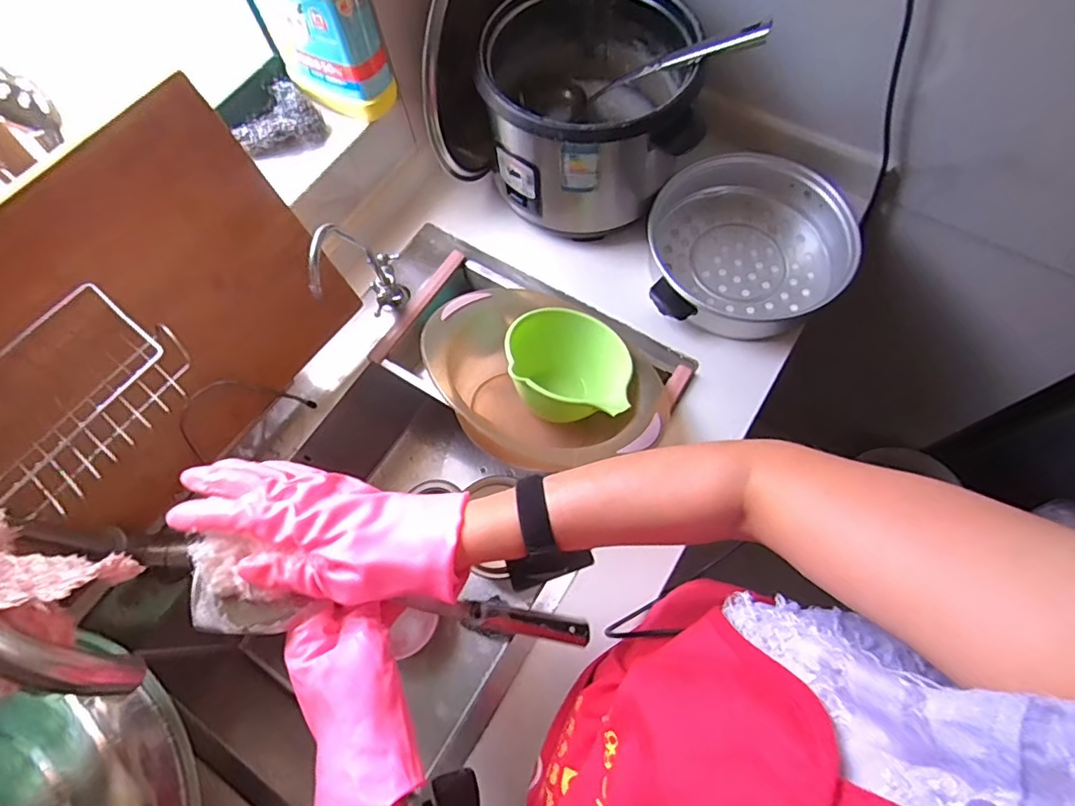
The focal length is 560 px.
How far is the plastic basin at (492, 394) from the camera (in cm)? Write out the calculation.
Opposite edges: (433, 313), (647, 448)
Physical size ≈ 32.1 cm
Size in pixels = √((647 − 433)² + (448 − 313)²) = 253 px
Depth = focal length × physical size / size in pixels = 560 × 32.1 / 253 = 71.1 cm
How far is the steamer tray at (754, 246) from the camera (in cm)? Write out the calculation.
Opposite edges: (648, 246), (862, 246)
Physical size ≈ 28.9 cm
Size in pixels = 862 − 648 = 214 px
Depth = focal length × physical size / size in pixels = 560 × 28.9 / 214 = 75.6 cm
